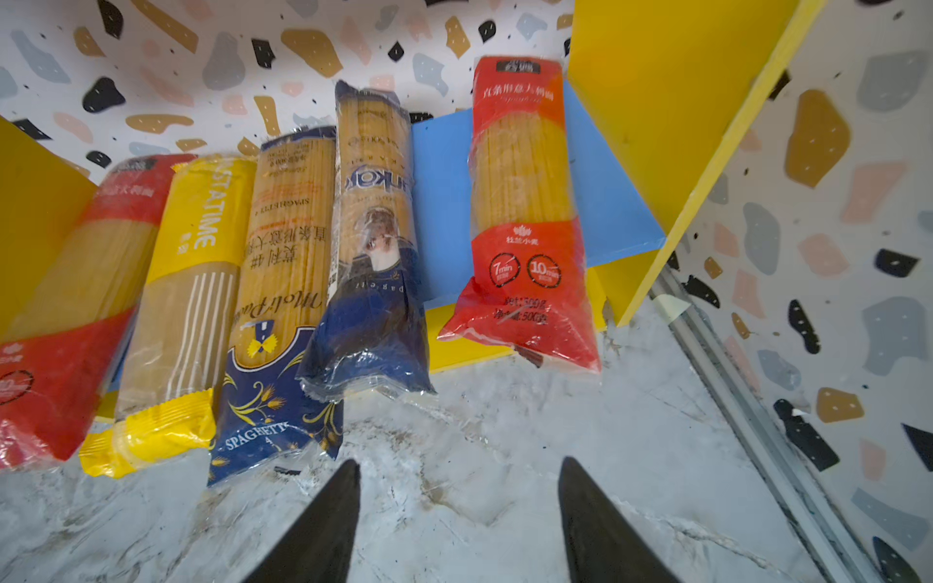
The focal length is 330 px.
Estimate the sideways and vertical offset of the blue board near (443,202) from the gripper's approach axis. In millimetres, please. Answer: 11 millimetres to the left; 23 millimetres up
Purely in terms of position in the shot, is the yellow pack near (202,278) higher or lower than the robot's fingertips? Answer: Higher
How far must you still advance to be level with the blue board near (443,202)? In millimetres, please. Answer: 220 millimetres
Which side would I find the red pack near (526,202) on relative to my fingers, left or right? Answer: Right
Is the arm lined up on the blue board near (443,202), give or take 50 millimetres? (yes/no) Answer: Yes
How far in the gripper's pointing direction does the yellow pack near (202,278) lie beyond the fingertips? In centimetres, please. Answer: 15.6 centimetres
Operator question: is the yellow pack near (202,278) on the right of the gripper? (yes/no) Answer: No
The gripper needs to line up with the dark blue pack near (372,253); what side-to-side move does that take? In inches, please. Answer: 2.2 inches to the left
